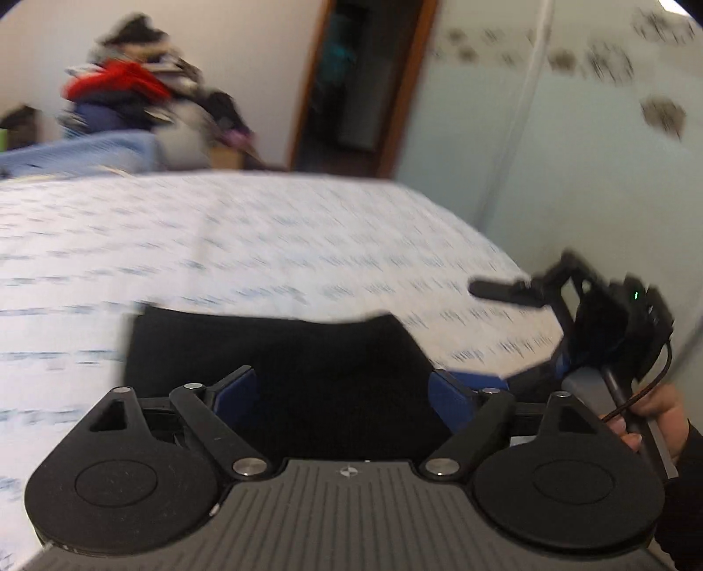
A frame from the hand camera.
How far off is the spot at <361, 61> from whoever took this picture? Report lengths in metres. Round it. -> 3.42 metres from the camera.
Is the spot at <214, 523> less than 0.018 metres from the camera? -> No.
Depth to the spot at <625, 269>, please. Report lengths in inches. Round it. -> Maybe 22 inches.
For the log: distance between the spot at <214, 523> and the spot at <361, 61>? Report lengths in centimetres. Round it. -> I'd say 454 centimetres.
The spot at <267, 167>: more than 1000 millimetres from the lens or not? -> Yes.
